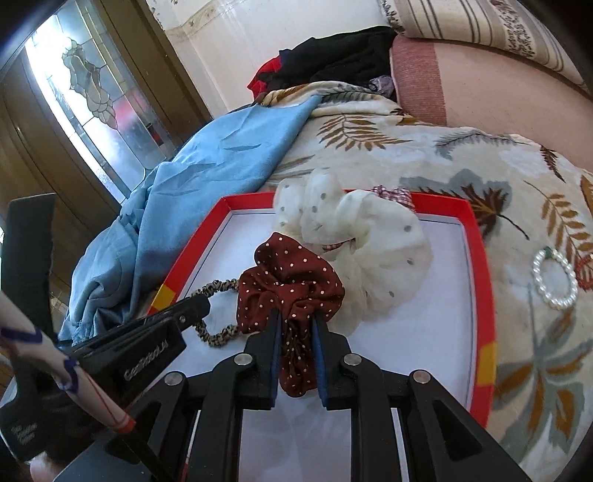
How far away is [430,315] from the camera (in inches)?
5.20

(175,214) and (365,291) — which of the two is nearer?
(365,291)

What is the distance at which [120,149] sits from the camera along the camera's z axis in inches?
24.67

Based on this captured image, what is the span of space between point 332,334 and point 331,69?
1.938 feet

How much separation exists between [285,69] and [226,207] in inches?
21.25

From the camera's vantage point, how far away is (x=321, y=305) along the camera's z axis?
0.374ft

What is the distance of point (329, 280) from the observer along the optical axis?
11.8cm

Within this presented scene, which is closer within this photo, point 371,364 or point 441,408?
point 441,408

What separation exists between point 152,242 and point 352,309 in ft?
0.76

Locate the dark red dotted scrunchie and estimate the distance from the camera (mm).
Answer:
(292, 293), 113 mm

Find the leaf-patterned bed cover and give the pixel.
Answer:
(481,167)

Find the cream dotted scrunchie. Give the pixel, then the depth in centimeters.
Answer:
(355,237), 13.2 centimeters

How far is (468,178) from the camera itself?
198 millimetres

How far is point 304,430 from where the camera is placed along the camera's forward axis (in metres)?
0.11

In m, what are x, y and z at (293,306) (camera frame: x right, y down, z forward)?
(0.001, 0.024, 0.109)

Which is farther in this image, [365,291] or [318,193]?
[318,193]

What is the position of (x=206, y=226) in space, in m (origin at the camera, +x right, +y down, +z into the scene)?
(-0.096, -0.033, 0.242)

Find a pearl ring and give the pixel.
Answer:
(556,281)

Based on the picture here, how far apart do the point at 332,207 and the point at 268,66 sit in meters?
0.75

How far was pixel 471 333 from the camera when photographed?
0.11 metres

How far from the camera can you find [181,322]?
133 millimetres
